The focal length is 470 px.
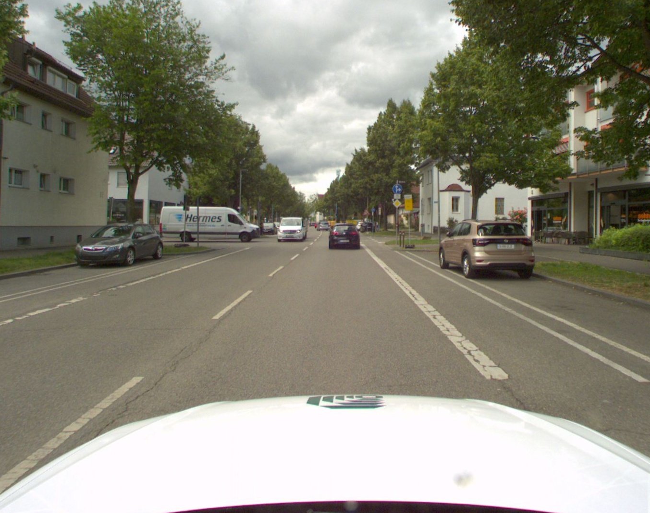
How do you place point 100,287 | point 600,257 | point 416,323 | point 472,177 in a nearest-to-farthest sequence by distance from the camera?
point 416,323, point 100,287, point 600,257, point 472,177

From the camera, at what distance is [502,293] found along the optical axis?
31.7 ft

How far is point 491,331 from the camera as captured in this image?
6387mm

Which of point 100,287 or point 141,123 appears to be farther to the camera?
point 141,123

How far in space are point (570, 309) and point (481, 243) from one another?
13.7ft

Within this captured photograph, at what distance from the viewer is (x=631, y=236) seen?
1620cm

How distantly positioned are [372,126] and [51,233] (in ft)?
114

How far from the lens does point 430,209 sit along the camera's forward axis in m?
51.2

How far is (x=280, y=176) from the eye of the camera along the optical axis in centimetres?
7179

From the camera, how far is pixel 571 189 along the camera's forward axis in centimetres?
2698

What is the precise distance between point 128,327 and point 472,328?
4.89 metres

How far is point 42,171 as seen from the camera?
2172cm

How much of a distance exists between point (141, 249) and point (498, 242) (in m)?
12.6

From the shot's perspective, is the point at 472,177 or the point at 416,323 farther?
the point at 472,177

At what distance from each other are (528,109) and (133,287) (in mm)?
10905

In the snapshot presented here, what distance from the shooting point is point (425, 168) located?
170ft

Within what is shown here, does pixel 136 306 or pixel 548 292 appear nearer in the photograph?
pixel 136 306

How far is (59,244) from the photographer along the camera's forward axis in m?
23.5

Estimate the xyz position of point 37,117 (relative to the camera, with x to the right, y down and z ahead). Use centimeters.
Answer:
(-1303, -624, 2110)

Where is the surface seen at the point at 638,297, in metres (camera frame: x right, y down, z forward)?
(5.78, 0.74, 8.49)

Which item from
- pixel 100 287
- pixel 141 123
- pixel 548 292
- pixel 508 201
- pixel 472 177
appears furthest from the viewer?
pixel 508 201

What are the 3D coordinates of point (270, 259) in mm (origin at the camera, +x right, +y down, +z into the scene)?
(-2121, 91, 18593)

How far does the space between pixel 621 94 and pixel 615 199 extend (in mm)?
15685
